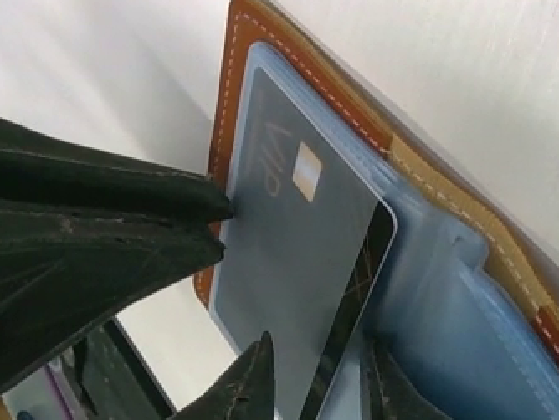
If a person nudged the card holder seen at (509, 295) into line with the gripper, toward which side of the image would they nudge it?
left

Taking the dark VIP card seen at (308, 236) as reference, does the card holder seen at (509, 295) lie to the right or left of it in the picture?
right

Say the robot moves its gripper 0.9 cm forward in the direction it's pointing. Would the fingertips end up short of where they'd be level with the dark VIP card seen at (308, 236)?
yes

